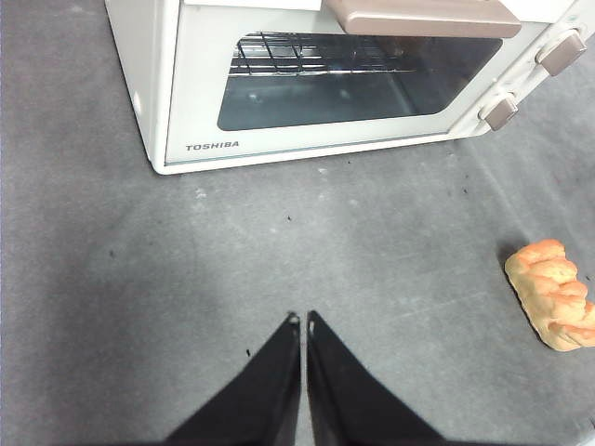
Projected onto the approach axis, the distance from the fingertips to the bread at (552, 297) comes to 0.221m.
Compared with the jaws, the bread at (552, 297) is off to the right.
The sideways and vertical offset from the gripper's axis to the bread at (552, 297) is 0.224m to the right and 0.125m down.
